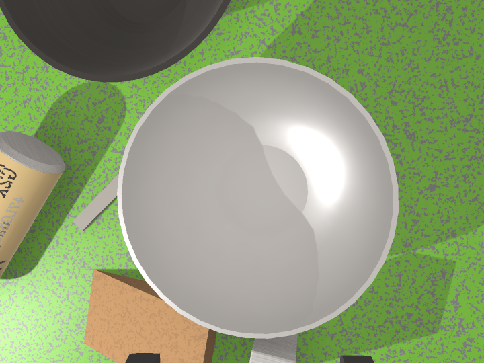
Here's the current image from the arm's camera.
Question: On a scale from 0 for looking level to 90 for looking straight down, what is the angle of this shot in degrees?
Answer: 80

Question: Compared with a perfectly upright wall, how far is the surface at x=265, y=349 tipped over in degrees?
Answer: 1

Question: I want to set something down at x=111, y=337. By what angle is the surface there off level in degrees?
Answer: 21

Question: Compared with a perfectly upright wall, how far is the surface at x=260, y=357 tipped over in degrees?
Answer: 89

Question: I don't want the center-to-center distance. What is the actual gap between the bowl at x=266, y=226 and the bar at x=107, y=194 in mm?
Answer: 36

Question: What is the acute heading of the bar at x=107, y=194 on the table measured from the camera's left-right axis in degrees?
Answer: 44

